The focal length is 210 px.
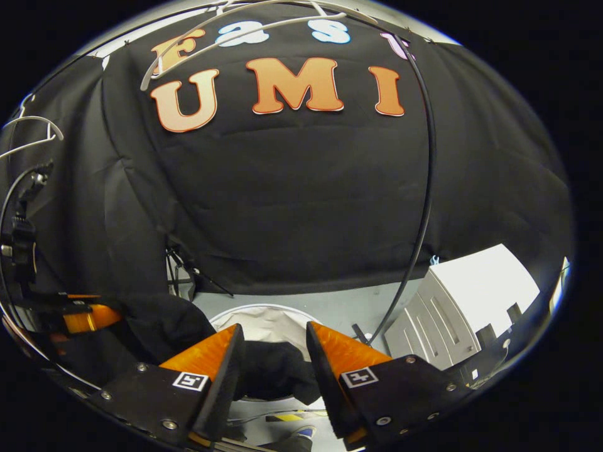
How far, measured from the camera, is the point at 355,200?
3.023ft

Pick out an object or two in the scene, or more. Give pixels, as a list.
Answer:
- garment (268, 371)

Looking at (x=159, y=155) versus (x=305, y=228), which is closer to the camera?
(x=159, y=155)

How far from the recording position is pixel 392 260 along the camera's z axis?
1192mm

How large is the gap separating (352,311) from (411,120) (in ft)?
4.053

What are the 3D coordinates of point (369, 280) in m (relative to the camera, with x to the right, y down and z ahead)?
(0.469, 0.404, 1.250)

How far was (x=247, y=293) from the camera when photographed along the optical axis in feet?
3.746

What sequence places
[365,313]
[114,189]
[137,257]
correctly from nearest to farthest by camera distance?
[114,189] → [137,257] → [365,313]

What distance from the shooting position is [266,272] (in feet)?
3.567

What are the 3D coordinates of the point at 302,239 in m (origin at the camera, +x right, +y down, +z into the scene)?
(0.006, 0.076, 1.001)

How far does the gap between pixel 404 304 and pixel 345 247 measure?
0.660 m

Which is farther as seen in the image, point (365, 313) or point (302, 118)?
point (365, 313)

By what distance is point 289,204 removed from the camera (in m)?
0.889

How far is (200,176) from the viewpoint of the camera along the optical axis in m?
0.743

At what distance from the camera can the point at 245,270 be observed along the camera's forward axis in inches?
41.38

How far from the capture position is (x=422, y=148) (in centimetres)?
80.7

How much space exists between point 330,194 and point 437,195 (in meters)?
0.726

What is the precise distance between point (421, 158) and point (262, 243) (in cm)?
95.8
